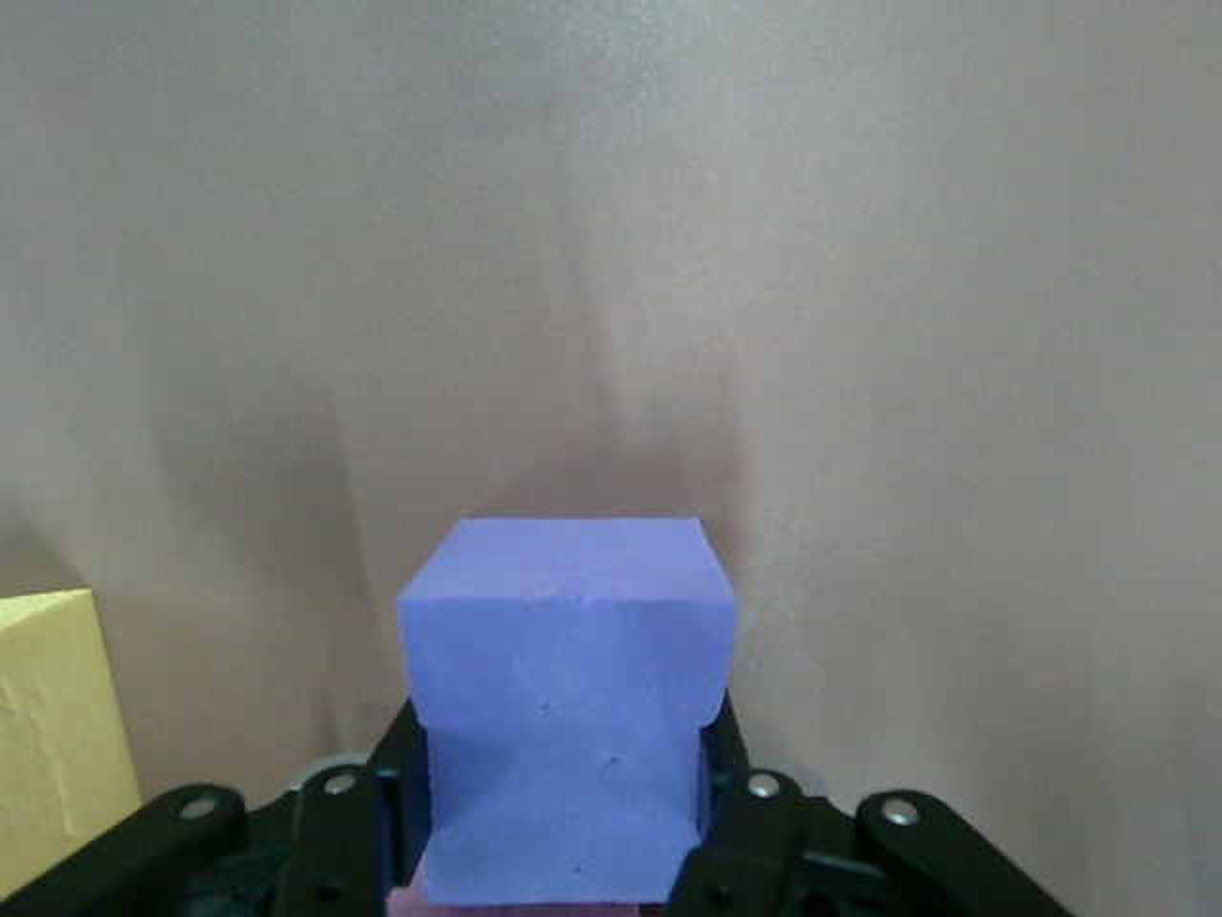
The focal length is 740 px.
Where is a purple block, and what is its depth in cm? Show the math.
Location: (569, 640)
Opposite edges: (418, 713), (716, 710)
Size in the image = √((716 - 418)² + (713 - 710)²) = 298 px
Real size ≈ 5.3 cm
Distance = focal length · real size / size in the image = 740 · 5.3 / 298 = 13.2 cm
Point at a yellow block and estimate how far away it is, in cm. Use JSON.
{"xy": [65, 759], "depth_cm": 17.6}
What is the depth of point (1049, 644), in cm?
19.1
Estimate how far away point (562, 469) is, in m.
0.185
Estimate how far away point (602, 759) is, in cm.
13.3
